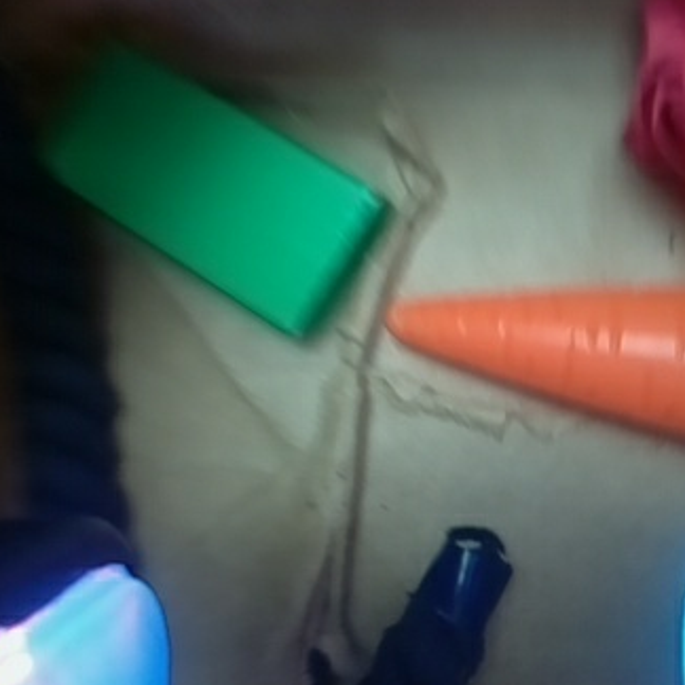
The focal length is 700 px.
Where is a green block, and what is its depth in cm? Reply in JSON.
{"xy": [278, 227], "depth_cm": 12.1}
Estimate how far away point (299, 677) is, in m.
0.13
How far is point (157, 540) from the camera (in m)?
0.13
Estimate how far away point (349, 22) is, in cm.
13.5
